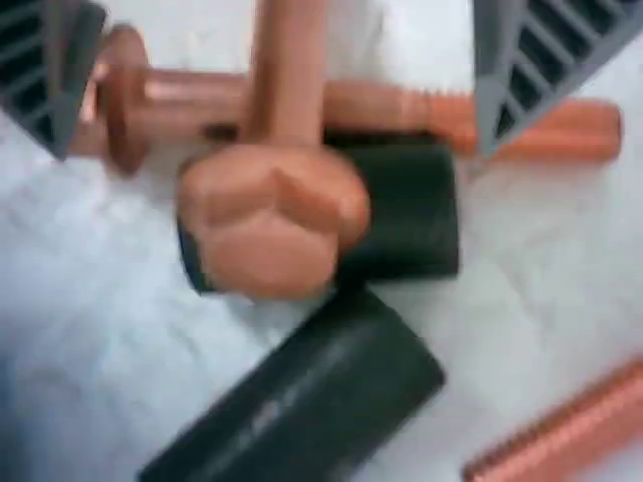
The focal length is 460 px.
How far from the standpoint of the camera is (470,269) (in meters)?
0.13

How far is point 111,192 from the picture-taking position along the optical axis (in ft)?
0.41

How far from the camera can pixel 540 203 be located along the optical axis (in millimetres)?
126

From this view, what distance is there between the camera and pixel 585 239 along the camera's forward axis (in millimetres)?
129

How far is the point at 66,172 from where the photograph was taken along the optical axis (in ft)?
0.41

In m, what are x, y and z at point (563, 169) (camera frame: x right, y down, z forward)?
(0.068, -0.018, 0.123)

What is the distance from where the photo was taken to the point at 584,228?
12.8cm

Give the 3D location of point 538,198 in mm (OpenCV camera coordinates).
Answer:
(62, -10, 126)

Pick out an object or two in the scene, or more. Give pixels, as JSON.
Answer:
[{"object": "black sleeve", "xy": [407, 215]}]

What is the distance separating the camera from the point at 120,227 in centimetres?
12.9

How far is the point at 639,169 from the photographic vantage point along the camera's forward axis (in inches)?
4.85

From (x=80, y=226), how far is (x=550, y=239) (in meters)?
0.13
